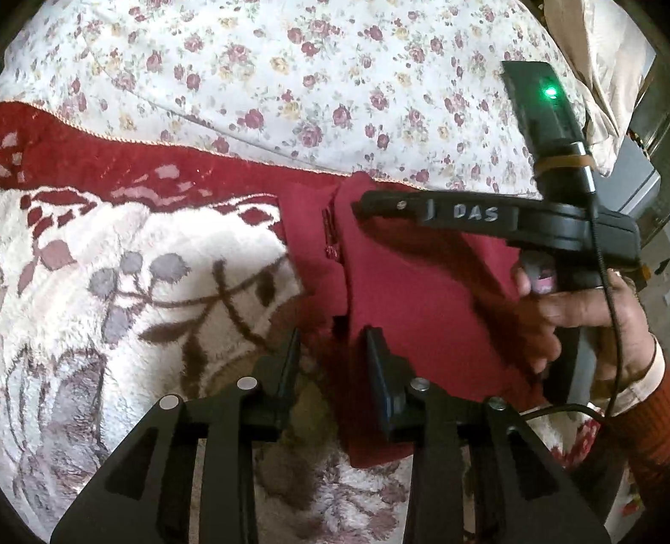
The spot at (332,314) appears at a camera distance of 15 cm.
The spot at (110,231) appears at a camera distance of 14 cm.
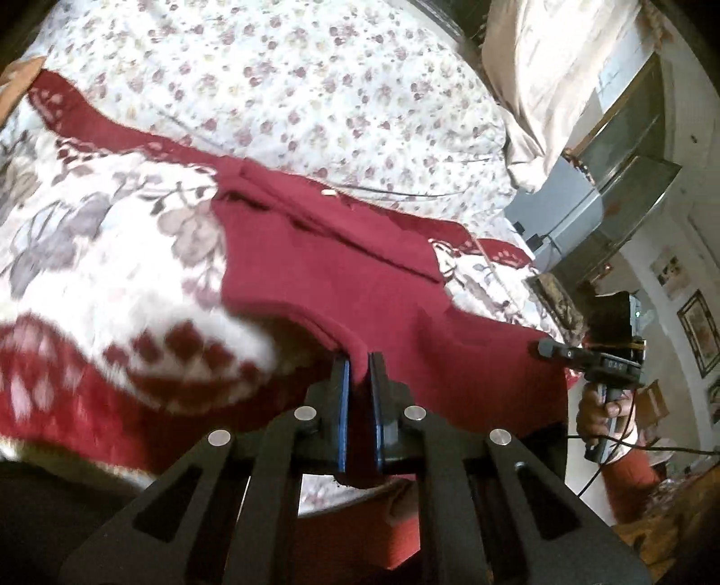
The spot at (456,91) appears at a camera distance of 58 cm.
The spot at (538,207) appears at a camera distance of 106 cm.
